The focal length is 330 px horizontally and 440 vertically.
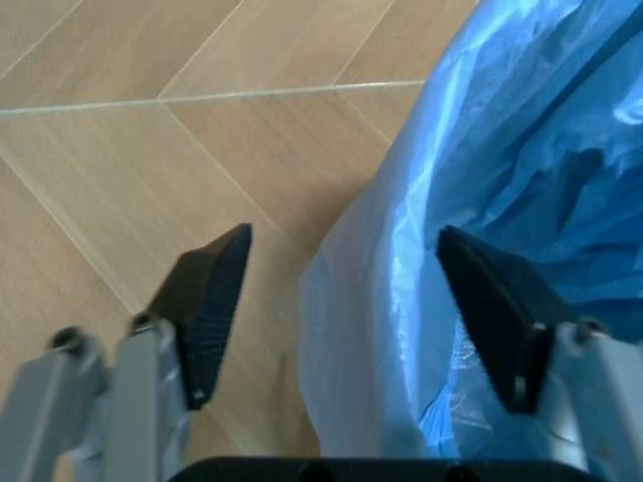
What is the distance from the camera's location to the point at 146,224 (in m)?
0.323

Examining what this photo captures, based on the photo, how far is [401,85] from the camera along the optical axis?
1.247ft

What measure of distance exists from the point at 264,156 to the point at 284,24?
0.430 feet

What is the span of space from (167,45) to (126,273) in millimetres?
200

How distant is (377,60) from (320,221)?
6.55 inches

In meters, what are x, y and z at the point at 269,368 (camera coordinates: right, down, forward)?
(-0.045, 0.088, 0.303)

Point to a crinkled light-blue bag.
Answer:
(522, 151)

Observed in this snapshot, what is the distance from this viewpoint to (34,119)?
337mm

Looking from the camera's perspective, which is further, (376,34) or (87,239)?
(376,34)

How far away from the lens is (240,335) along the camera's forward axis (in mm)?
308

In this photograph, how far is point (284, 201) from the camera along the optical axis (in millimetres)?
340

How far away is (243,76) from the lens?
0.365m

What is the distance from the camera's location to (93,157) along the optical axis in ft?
1.094

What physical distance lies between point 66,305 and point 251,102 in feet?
0.774

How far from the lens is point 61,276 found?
30.6 centimetres

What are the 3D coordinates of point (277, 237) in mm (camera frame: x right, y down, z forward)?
(-41, -4, 331)

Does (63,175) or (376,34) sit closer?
(63,175)
